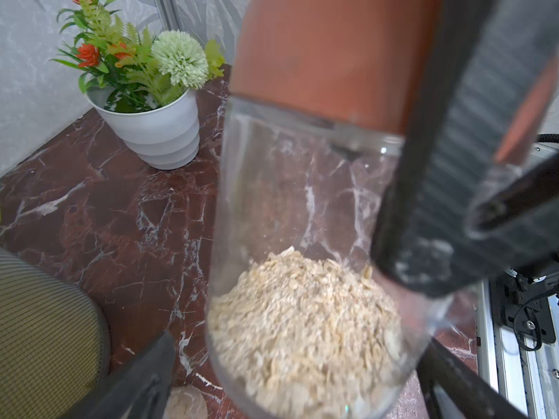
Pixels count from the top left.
In gripper-forward terms, how far away is the white flower pot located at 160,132 from the tips? No need to be exact.

Looks like 10 inches.

how much left or right till im lined up with the white flower pot
No need to be exact.

From here, 7 inches left.

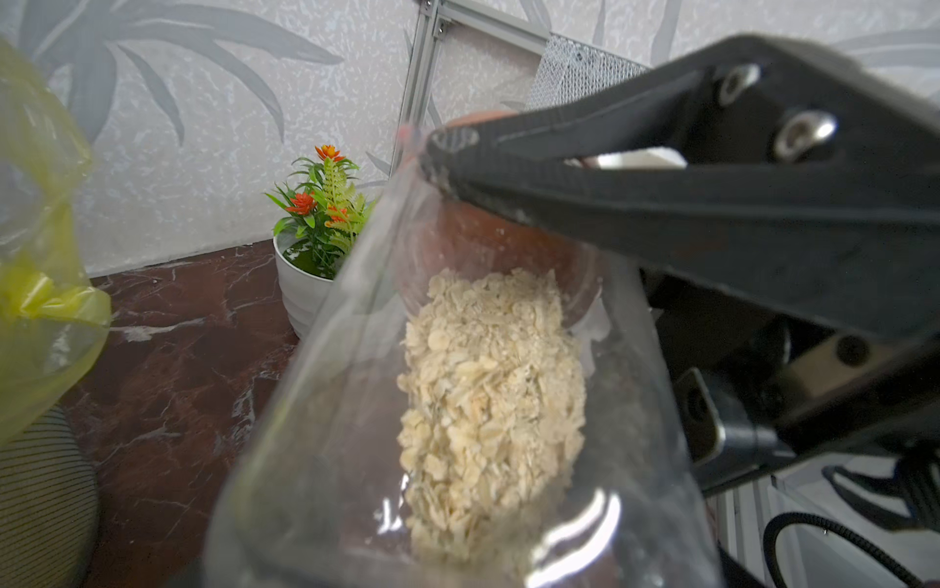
In gripper-forward terms, how far away is the white flower pot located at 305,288 from the tips? No need to be exact.

Looks like 9 inches.

how much left or right till im lined up with the white flower pot
No need to be exact.

From here, 6 inches left.

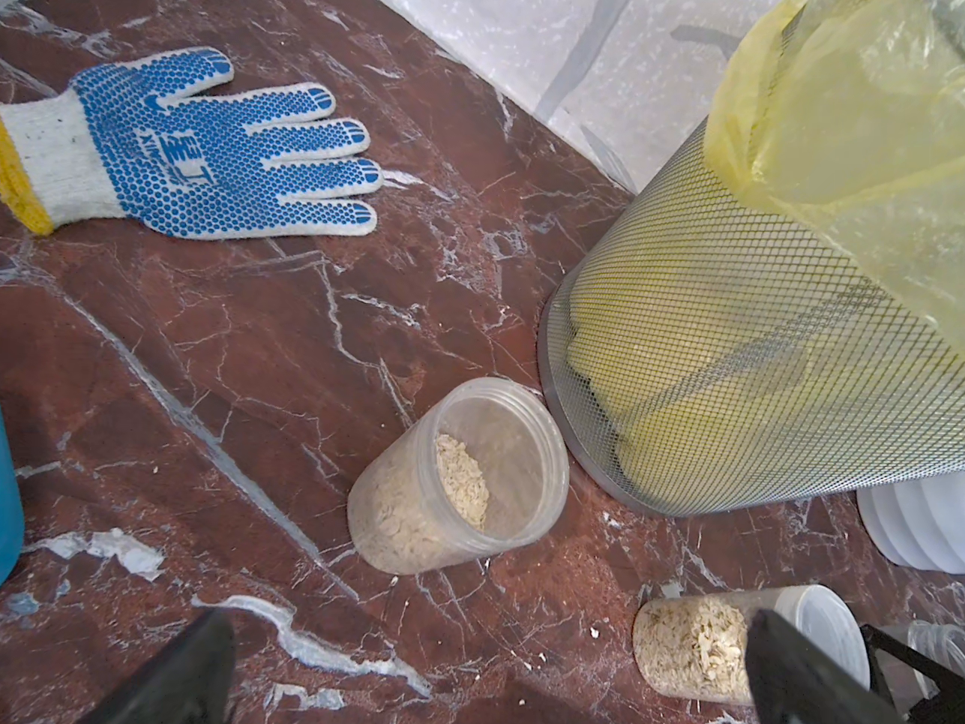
In gripper-forward terms, how far away is the jar located at 409,530 from the tips? No need to be exact.

Looks like 4 inches.

how much left or right till im lined up with the yellow bag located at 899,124
No need to be exact.

From here, 5 inches right.

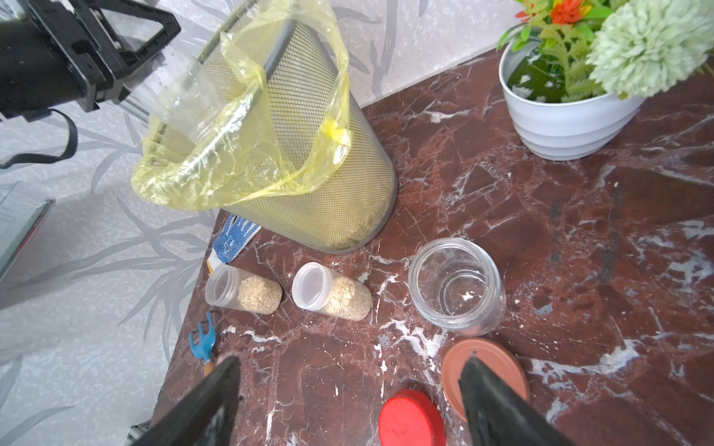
In gripper-forward terms, how far away is the jar located at 328,293 from the tips? No need to be exact.

Looks like 7 inches.

how much left or right till im lined up with the thin crinkled plastic bag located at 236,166
No need to be exact.

From here, 4 inches left.

